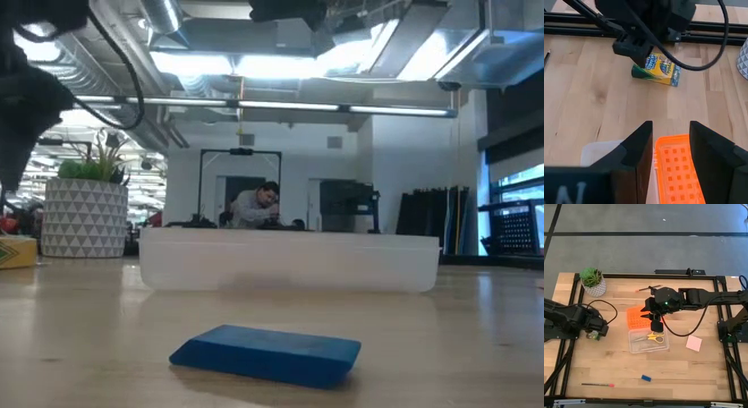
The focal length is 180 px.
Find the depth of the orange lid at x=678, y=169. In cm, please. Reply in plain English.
The orange lid at x=678, y=169 has a depth from the camera of 34.5 centimetres.

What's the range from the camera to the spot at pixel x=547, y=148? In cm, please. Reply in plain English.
The scene depth at the spot at pixel x=547, y=148 is 37.2 centimetres.

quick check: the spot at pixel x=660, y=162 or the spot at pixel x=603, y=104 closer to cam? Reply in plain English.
Of the spot at pixel x=660, y=162 and the spot at pixel x=603, y=104, the lower depth value goes to the spot at pixel x=660, y=162.

